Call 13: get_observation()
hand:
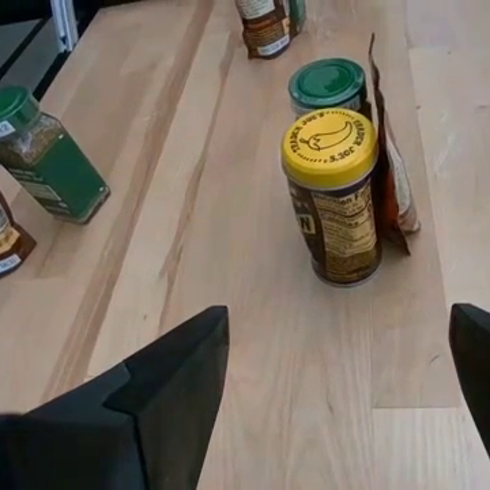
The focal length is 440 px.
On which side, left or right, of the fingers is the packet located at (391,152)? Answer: right
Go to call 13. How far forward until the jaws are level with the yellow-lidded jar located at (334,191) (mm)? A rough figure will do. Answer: roughly 117 millimeters
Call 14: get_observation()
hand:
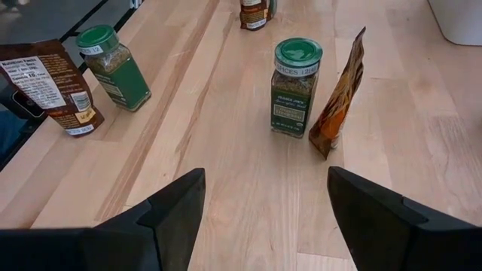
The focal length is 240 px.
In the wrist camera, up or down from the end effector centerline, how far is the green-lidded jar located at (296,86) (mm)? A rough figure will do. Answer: up 19 millimeters
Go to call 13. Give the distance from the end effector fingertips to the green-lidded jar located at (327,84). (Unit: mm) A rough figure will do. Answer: roughly 177 millimeters
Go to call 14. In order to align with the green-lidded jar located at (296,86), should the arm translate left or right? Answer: right
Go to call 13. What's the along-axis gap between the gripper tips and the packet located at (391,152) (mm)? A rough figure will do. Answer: roughly 134 millimeters
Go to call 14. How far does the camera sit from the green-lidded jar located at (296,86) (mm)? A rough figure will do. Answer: roughly 234 millimeters
